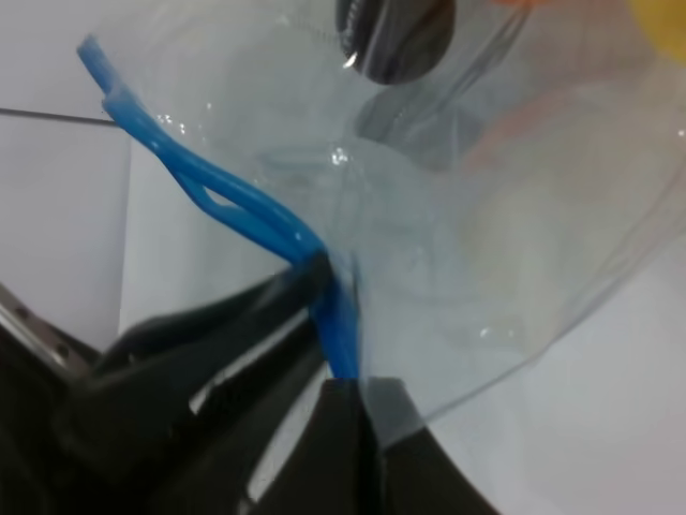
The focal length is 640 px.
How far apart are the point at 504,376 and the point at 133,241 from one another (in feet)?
2.150

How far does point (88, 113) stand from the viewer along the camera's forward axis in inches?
32.08

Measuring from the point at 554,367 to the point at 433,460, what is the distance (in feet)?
0.690

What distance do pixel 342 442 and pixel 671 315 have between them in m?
0.189

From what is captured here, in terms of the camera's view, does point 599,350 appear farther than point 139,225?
No

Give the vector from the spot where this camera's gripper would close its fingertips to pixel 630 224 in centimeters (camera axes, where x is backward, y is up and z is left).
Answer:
(-13.4, 4.5, -10.8)

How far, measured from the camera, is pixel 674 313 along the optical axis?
0.778ft

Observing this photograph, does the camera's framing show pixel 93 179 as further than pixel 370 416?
Yes

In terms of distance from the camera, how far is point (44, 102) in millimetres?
793

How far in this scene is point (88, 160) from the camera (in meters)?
0.840

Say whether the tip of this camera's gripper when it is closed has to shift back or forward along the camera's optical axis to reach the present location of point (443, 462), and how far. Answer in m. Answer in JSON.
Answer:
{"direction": "back", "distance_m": 0.032}

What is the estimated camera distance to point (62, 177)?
32.97 inches

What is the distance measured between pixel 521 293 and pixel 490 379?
0.044 m

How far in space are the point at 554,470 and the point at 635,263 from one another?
3.82 inches

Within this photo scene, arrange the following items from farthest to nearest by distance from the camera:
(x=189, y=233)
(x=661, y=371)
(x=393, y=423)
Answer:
1. (x=189, y=233)
2. (x=661, y=371)
3. (x=393, y=423)

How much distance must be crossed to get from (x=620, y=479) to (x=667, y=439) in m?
0.028

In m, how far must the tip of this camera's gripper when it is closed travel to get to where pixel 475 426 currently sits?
0.216

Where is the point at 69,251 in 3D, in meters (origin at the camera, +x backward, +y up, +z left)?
(-0.878, 0.013, 0.366)

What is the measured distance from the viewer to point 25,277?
0.864m

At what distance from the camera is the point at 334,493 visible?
0.081 metres

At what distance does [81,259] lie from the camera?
890mm

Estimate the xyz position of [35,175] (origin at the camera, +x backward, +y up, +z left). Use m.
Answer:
(-0.824, 0.109, 0.385)

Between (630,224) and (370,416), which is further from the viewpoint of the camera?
(630,224)

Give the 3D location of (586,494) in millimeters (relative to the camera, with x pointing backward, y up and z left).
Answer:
(-269, -96, -101)

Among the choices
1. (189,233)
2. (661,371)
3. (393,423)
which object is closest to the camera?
(393,423)

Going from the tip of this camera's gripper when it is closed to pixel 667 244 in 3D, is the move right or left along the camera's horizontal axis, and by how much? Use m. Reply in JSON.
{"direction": "right", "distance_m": 0.116}

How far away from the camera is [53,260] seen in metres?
0.873
